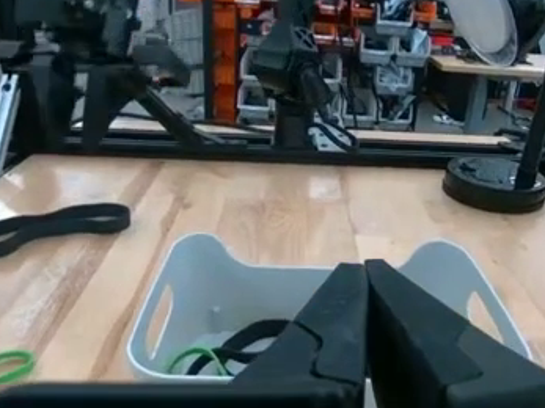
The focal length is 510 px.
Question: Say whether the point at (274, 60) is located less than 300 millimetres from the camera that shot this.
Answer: nope

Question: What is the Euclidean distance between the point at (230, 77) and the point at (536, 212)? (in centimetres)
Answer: Close to 211.2 centimetres.

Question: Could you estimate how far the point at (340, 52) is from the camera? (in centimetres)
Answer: It's about 217.4 centimetres away.

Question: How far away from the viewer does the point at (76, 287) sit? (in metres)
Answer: Around 0.432 metres.

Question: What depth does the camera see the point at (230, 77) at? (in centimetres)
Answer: It's roughly 253.1 centimetres from the lens.

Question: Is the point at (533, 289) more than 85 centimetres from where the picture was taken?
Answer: nope

